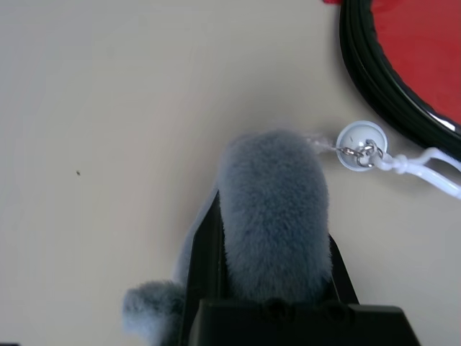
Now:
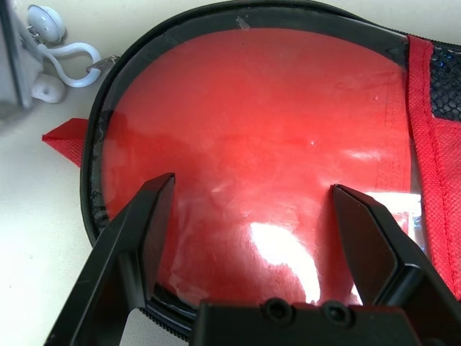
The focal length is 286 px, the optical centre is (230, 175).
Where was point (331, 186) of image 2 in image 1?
out of view
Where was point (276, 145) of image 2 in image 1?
out of view
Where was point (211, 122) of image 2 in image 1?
out of view
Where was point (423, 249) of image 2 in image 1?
out of view
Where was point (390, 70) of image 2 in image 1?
out of view
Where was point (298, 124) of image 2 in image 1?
out of view
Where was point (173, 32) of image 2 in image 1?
out of view
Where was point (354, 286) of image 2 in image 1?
out of view
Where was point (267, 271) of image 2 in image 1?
out of view
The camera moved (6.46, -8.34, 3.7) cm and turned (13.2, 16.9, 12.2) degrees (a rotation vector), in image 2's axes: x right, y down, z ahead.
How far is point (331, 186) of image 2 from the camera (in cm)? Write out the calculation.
Match in image 1: out of view, so can't triangulate
Depth by eye ≈ 12.4 cm
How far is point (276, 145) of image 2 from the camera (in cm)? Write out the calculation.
Match in image 1: out of view, so can't triangulate
Depth by eye ≈ 12.9 cm
